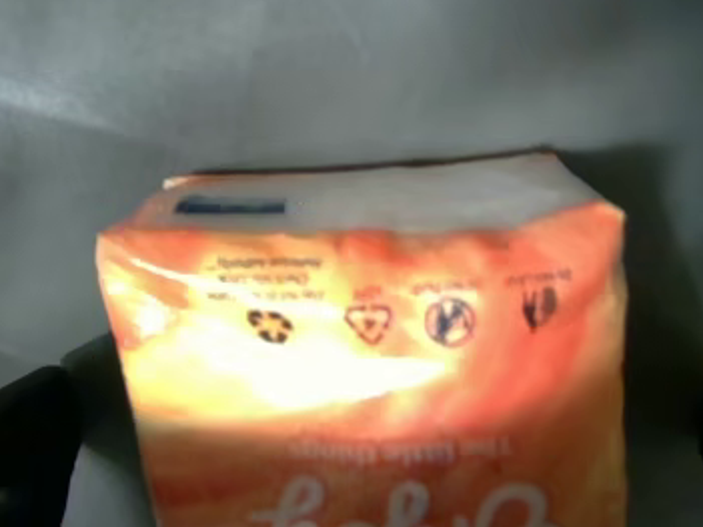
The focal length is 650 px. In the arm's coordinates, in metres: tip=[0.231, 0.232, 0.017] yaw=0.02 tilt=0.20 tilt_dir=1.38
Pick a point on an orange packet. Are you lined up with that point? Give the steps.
Orange packet: pixel (365, 365)
Where the gripper would land: (380, 405)
Error right in the picture ≈ -0.003 m
Error up in the picture ≈ 0.021 m
Picture right, in the arm's axes = (cos(yaw), sin(yaw)) = (cos(0.02), sin(0.02)) = (1.000, 0.020)
Picture up, in the arm's axes = (-sin(yaw), cos(yaw)) = (-0.020, 1.000)
Move = error right * picture right + error up * picture up = -0.003 * (1.000, 0.020) + 0.021 * (-0.020, 1.000) = (-0.003, 0.021) m
Target = tip + move = (0.231, 0.232) + (-0.003, 0.021) = (0.228, 0.253) m
Length of the move = sqrt((-0.003)^2 + 0.021^2) = 0.021 m
Lined up (within 0.02 m)? 0.021 >= 0.02, so no
